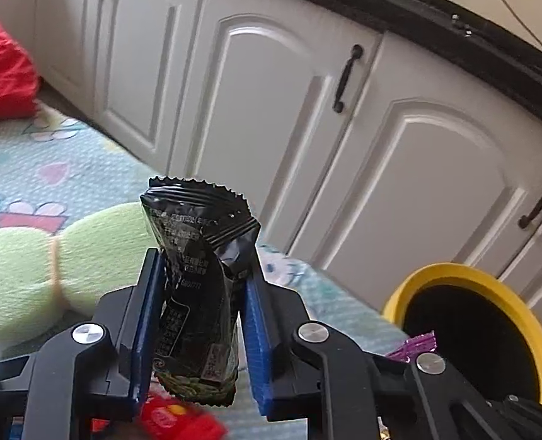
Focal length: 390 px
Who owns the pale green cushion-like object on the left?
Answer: The photo can't tell us who owns it.
Given the spot at pixel 500,159 and the black wrapper @ 200,292, return the one farther from the camera.
Answer: the spot at pixel 500,159
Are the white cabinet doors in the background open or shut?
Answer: The white cabinet doors are shut.
Which is nearer to the camera, would you say: the spot at pixel 309,275 or the spot at pixel 480,282?
Answer: the spot at pixel 309,275
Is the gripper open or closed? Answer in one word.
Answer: Closed
